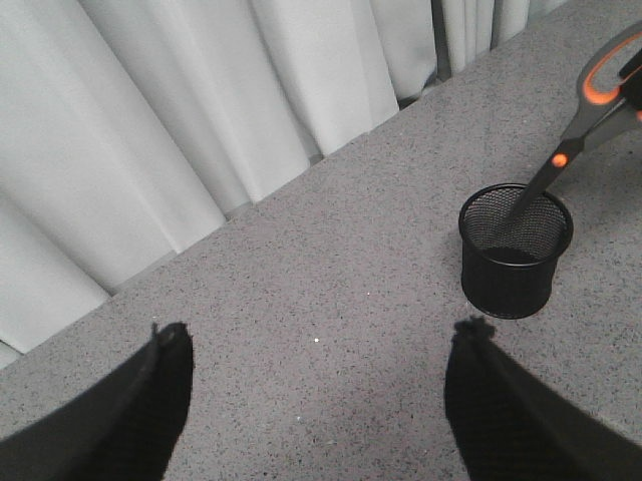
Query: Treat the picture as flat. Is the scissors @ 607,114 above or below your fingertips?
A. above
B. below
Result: A
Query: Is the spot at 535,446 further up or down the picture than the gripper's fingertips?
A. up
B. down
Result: B
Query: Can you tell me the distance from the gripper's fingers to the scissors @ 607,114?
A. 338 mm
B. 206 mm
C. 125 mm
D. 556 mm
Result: A
